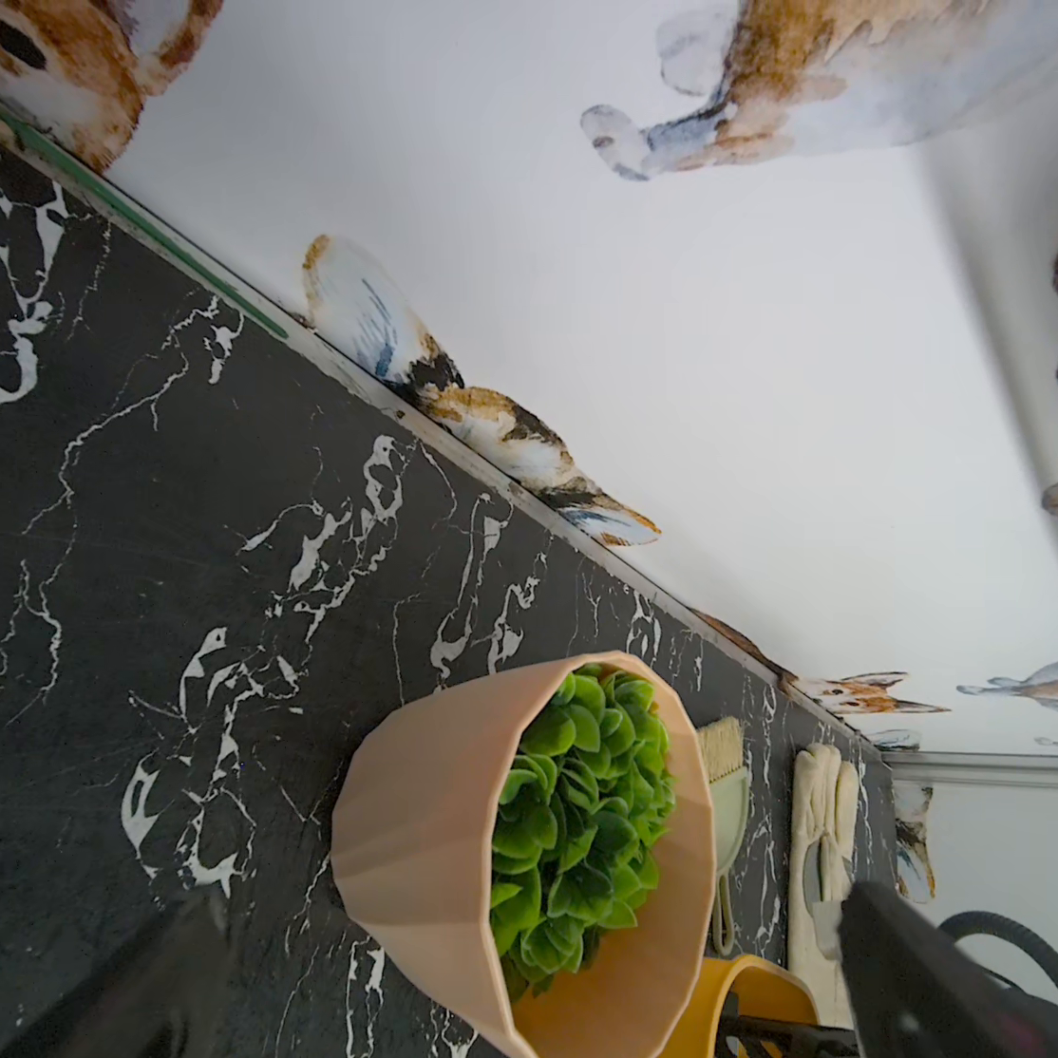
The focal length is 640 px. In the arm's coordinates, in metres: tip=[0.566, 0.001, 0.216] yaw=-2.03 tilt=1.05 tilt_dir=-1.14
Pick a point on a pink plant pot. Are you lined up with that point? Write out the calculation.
Pink plant pot: pixel (419, 848)
Spot straight below the gripper: (123, 822)
Offset right in the image ≈ 0.064 m
Offset up in the image ≈ -0.007 m
Image right, in the arm's axes = (cos(yaw), sin(yaw)) = (cos(-2.03), sin(-2.03)) = (-0.443, -0.896)
Image up, in the arm's axes = (-sin(yaw), cos(yaw)) = (0.896, -0.443)
Move = offset right * image right + offset up * image up = 0.064 * (-0.443, -0.896) + (-0.007) * (0.896, -0.443) = (-0.035, -0.054) m
Goal = tip + move = (0.566, 0.001) + (-0.035, -0.054) = (0.531, -0.053) m
Length of the move = sqrt((-0.035)^2 + (-0.054)^2) = 0.064 m
Lined up (within 0.02 m)? 0.064 >= 0.02, so no
